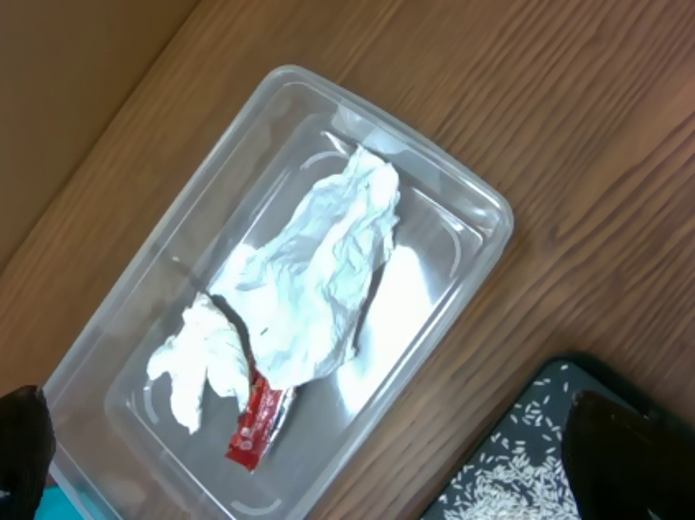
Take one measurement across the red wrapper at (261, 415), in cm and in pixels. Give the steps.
Actual span ≈ 5.5 cm
Endpoints: (242, 464), (272, 390)
Apparent span = √((272 − 242)² + (464 − 390)²) = 80 px
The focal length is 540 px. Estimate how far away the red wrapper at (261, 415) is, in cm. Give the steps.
Depth = focal length × actual span ÷ apparent span = 540 × 5.5 ÷ 80 = 37.1 cm
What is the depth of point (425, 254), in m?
0.41
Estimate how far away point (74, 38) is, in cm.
44.0
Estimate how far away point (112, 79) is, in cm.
49.6
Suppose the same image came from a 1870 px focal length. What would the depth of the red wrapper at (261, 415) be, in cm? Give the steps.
Depth = focal length × actual span ÷ apparent span = 1870 × 5.5 ÷ 80 = 128.6 cm
